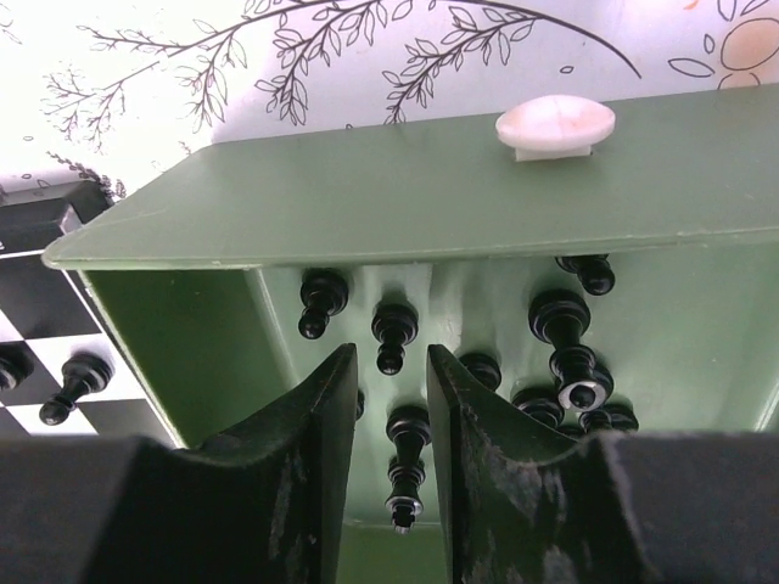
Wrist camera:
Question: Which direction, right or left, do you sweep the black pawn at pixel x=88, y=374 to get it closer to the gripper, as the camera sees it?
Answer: right

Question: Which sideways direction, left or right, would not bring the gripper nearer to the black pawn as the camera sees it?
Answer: right

